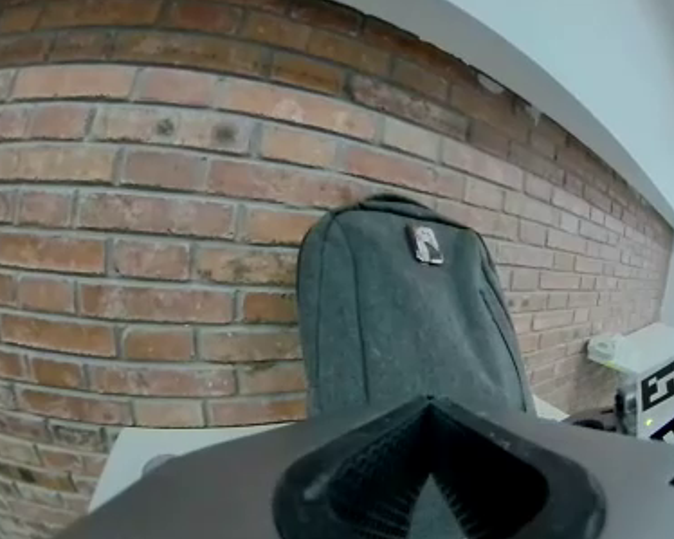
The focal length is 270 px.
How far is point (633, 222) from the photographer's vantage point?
2.252 feet

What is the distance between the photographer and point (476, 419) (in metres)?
0.077

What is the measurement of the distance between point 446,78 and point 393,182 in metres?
0.237

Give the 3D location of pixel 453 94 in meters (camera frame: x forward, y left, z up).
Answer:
(0.422, -0.199, 0.334)

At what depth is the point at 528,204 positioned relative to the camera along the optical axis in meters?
0.511

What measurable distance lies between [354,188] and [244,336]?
0.903 ft

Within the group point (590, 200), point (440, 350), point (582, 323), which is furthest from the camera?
point (582, 323)

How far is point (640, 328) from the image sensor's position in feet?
2.902

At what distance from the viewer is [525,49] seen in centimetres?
28.6

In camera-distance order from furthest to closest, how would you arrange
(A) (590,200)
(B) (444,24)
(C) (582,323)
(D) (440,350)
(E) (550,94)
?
(C) (582,323), (A) (590,200), (E) (550,94), (B) (444,24), (D) (440,350)

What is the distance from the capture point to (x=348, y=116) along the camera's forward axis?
392 millimetres

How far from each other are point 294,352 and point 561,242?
0.705m

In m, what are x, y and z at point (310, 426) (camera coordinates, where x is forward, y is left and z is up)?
(0.088, 0.011, -0.053)

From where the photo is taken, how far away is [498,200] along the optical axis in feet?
1.598

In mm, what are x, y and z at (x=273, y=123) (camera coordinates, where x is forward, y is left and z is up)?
(371, 99, 204)

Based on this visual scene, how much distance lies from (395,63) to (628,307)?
4.580ft

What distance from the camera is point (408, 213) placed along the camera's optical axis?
1.230ft

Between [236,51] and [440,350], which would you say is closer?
[440,350]

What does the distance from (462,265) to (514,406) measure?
0.194 meters

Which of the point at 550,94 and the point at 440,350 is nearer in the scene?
the point at 440,350

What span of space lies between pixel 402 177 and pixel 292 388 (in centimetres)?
39.2

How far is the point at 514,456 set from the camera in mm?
53

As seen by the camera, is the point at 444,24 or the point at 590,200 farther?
the point at 590,200
